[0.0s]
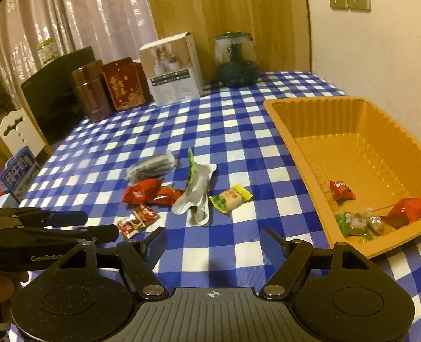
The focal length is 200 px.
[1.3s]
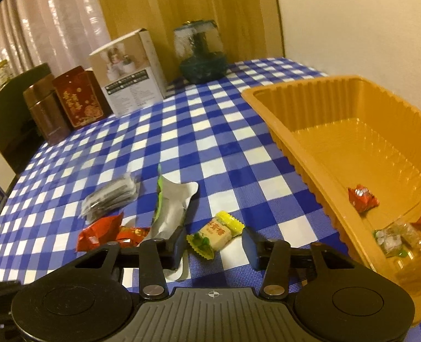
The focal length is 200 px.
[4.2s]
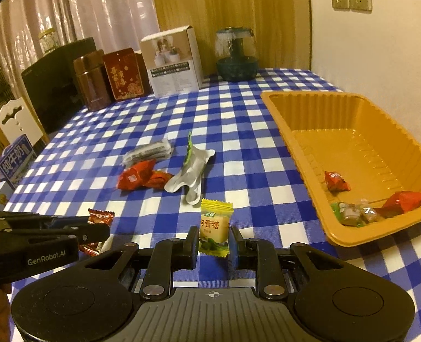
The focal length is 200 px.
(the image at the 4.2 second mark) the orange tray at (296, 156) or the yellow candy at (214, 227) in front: the yellow candy
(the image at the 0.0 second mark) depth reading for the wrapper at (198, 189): 25.2 centimetres
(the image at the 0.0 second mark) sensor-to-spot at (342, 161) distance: 26.9 centimetres
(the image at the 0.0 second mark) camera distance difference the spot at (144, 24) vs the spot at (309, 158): 84.8 centimetres
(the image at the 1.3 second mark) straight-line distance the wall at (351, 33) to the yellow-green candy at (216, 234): 46.6 centimetres
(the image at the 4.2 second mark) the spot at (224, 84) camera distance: 56.9 centimetres
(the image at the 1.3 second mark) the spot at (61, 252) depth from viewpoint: 19.6 centimetres
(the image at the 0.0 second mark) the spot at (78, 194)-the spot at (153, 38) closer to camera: the spot at (78, 194)
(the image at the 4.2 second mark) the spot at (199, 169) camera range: 27.0 centimetres
